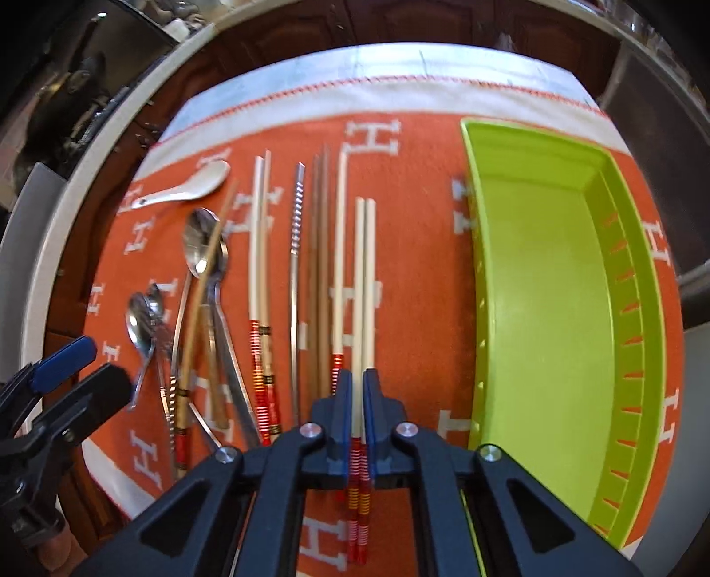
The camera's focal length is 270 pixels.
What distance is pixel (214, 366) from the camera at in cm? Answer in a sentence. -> I'd estimate 16.5 cm.
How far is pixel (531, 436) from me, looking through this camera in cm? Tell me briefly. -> Roughly 11.8 cm.
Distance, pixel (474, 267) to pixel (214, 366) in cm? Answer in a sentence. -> My estimate is 18.0 cm.
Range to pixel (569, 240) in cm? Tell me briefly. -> Looks like 13.9 cm.
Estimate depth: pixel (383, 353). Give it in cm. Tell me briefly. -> Looks like 15.1 cm.
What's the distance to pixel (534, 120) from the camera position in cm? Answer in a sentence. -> I'd estimate 16.9 cm.
